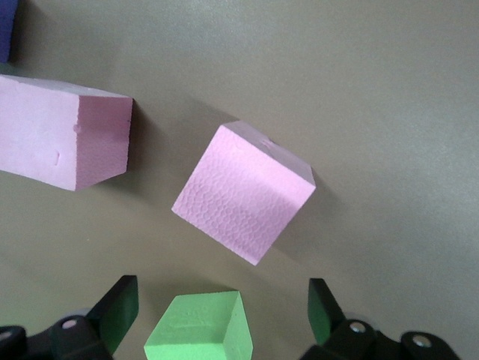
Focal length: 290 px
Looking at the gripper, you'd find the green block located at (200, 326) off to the left in this shot.
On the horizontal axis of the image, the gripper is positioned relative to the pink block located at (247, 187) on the left.
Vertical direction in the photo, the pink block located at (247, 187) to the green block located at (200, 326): down.
